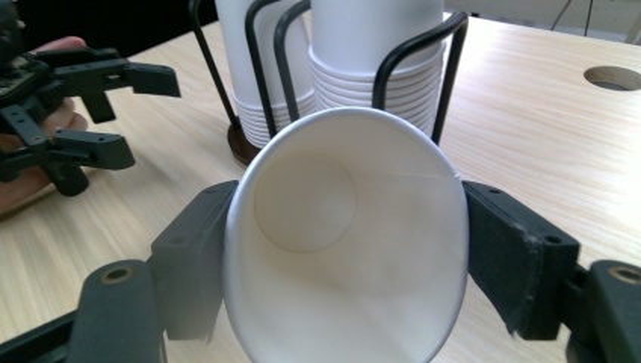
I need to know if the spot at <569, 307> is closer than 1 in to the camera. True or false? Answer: False
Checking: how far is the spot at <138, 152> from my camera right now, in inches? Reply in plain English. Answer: Approximately 12.8 in.
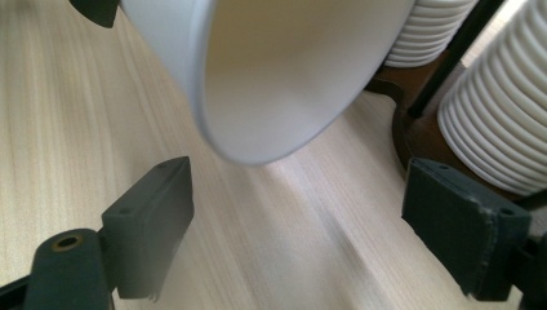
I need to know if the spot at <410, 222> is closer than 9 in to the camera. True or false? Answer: True
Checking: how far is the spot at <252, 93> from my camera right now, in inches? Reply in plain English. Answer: Approximately 4.0 in.
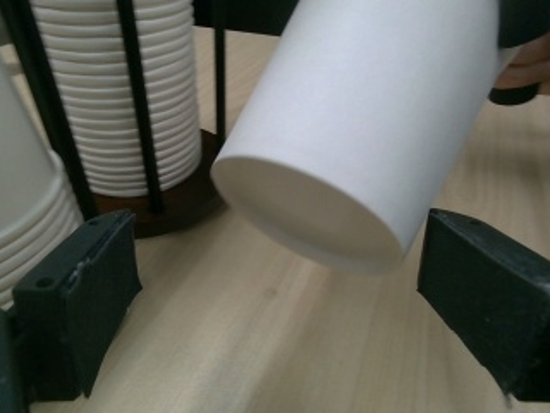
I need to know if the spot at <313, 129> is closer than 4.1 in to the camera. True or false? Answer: True
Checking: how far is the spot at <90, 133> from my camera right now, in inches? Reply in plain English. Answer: Approximately 6.6 in.
